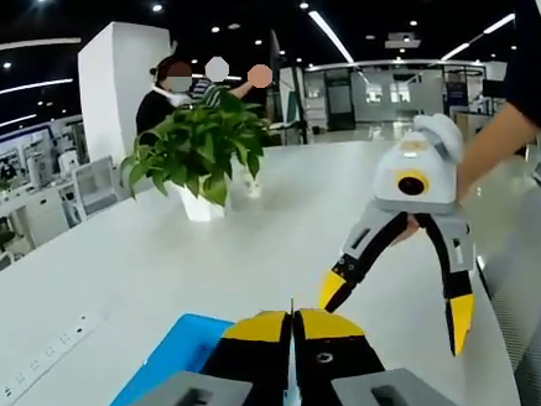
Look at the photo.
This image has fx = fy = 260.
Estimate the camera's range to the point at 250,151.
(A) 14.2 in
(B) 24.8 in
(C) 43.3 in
B
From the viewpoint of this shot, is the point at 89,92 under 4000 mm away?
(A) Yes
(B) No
A
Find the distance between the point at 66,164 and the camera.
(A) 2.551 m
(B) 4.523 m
A
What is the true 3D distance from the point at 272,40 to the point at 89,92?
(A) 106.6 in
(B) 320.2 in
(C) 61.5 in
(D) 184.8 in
A
